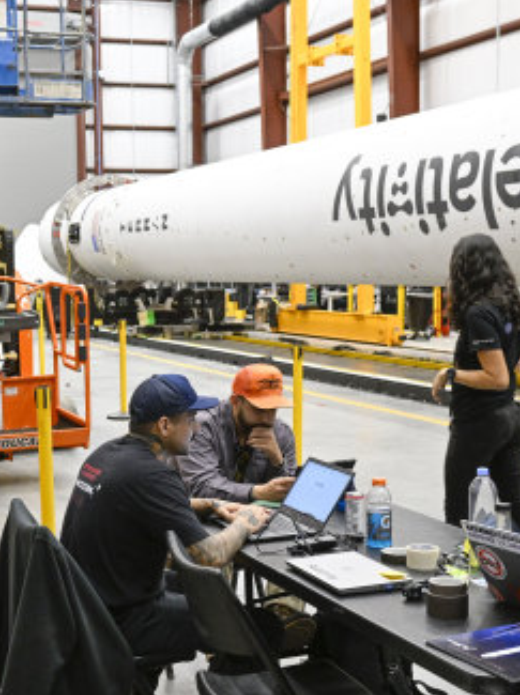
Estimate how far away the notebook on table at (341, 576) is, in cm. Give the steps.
Opposite edges: (286, 561), (409, 580)
Physical span ~ 37.1 cm
Apparent span = sqrt((409 - 286)**2 + (580 - 561)**2) = 124 px
Focal length ~ 1140 px
Depth = focal length * physical span / apparent span = 1140 * 37.1 / 124 = 341.1 cm
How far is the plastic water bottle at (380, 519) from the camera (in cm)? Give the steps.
Opposite edges: (381, 477), (378, 551)
Physical span ~ 24.5 cm
Apparent span = sqrt((381 - 378)**2 + (551 - 477)**2) = 74 px
Depth = focal length * physical span / apparent span = 1140 * 24.5 / 74 = 377.4 cm
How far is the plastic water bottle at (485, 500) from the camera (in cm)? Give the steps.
Opposite edges: (482, 466), (482, 525)
Physical span ~ 20.9 cm
Apparent span = 525 - 466 = 59 px
Depth = focal length * physical span / apparent span = 1140 * 20.9 / 59 = 403.8 cm
